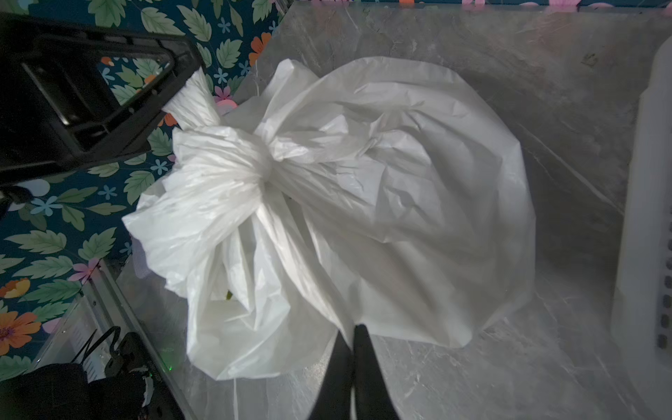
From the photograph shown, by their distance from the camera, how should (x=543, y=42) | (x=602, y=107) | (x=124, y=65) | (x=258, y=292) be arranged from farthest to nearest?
(x=124, y=65), (x=543, y=42), (x=602, y=107), (x=258, y=292)

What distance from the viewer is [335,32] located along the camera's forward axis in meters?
0.474

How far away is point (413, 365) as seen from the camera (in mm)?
256

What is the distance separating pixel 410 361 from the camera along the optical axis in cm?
25.8

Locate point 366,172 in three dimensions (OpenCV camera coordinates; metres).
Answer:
(0.012, -0.018, 0.144)

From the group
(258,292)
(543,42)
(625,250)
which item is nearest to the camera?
(258,292)

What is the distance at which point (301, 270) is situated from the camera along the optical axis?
0.103 m

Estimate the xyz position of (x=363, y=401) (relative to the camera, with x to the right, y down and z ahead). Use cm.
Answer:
(0.4, 4.7, 6.0)

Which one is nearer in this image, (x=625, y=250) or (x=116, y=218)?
(x=625, y=250)

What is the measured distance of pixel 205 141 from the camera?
12.2cm

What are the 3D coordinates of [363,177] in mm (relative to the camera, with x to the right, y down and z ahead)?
(10, -15, 142)

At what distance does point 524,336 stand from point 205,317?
0.277m

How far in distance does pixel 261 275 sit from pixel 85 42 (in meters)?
0.138

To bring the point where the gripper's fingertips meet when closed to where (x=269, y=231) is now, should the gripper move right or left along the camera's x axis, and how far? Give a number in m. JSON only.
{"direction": "left", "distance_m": 0.036}

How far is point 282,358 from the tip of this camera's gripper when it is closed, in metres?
0.048

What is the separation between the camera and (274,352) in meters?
0.118

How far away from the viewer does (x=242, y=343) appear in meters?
0.123

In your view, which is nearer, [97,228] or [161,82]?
[161,82]

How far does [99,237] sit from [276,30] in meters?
0.586

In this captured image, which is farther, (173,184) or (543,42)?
(543,42)

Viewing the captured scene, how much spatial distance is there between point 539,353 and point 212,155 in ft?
1.021

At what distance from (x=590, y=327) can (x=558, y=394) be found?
63 mm

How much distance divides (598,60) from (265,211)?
413mm

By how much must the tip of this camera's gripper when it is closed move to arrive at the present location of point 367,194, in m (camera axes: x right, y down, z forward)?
(0.012, -0.056, 0.044)

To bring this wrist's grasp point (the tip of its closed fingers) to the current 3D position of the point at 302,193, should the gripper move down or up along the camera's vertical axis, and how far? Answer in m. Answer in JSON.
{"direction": "up", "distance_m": 0.056}

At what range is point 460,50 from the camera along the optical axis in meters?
0.354

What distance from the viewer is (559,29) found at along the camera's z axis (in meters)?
0.310
